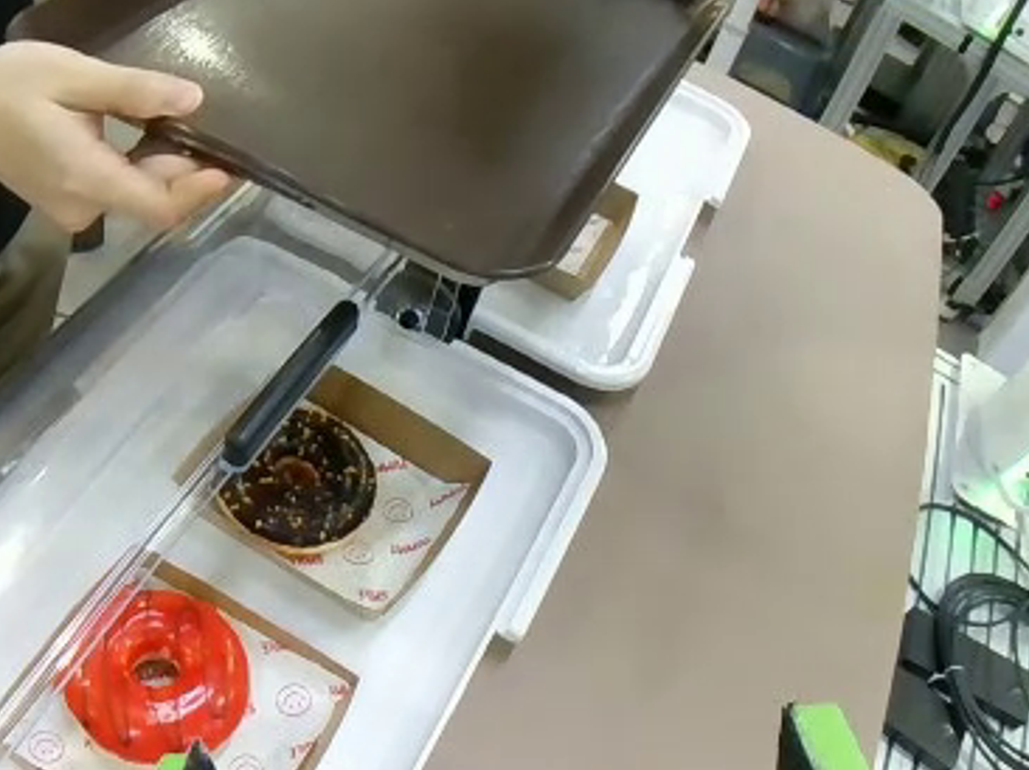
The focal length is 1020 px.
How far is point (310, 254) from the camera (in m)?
0.692
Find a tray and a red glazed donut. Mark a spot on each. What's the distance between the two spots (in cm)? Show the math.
Tray: pixel (414, 66), depth ≈ 53.4 cm
Red glazed donut: pixel (158, 689), depth ≈ 47.6 cm
Offset across the image ≈ 35.1 cm
Depth offset = 53.4 - 47.6 = 5.8 cm
Total distance = sqrt(offset across the image^2 + depth offset^2) = sqrt(35.1^2 + 5.8^2) = 35.6 cm
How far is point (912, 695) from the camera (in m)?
0.774
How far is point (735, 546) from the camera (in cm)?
65.5
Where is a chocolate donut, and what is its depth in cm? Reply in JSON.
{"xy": [307, 487], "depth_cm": 57.2}
